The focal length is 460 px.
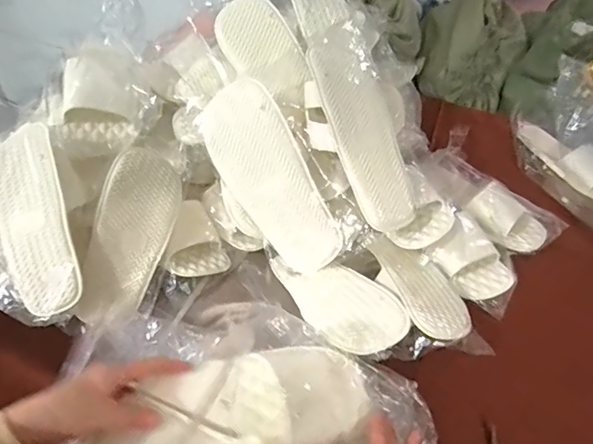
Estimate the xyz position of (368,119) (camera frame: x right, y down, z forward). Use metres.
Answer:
(0.102, -0.144, 0.642)

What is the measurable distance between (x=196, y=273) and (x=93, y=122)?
26.3 centimetres

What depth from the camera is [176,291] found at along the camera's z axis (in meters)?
0.617

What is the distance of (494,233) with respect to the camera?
706 millimetres

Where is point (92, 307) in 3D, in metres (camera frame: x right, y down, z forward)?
(-0.250, 0.104, 0.557)

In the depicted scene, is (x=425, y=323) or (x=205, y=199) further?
(x=205, y=199)

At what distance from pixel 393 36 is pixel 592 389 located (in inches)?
60.16

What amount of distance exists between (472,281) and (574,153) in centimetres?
37.3

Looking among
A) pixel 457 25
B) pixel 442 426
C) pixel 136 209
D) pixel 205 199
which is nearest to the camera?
pixel 442 426

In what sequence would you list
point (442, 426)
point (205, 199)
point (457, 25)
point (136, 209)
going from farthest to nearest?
1. point (457, 25)
2. point (205, 199)
3. point (136, 209)
4. point (442, 426)

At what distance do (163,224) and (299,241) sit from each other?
186 mm

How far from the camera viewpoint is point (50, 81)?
2.197 ft

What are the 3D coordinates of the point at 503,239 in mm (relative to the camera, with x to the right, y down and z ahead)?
(322, 27, 712)

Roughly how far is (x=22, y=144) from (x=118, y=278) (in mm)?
202

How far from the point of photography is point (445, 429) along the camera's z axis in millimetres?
526

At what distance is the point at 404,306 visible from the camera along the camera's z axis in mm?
557

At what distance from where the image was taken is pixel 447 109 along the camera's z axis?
100.9cm

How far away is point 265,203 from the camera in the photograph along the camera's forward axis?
636mm

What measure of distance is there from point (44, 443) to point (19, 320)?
20.1cm

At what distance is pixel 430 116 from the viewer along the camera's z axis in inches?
39.51

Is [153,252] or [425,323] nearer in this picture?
[425,323]

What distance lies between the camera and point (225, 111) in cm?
60.4

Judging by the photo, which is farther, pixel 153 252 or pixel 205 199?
pixel 205 199
